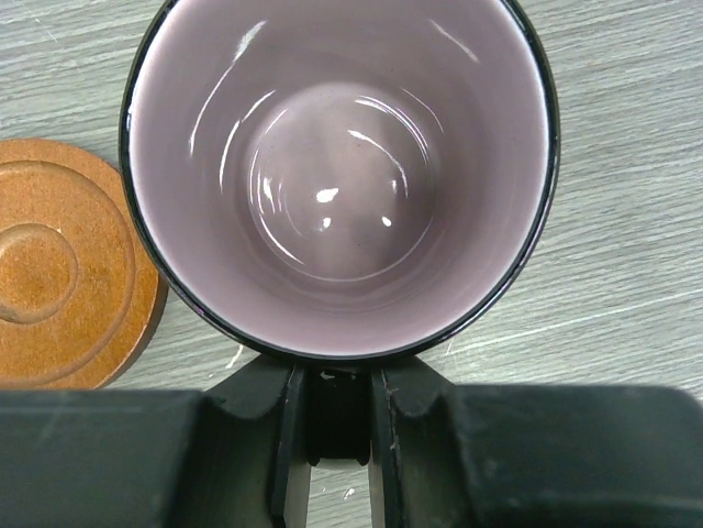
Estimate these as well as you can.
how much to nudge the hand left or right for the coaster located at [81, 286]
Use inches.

4.1 left

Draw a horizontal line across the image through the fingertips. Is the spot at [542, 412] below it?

yes

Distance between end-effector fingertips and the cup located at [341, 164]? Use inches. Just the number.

2.1

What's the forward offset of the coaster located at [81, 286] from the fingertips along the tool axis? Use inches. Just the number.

0.9

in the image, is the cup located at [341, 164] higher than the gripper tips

yes

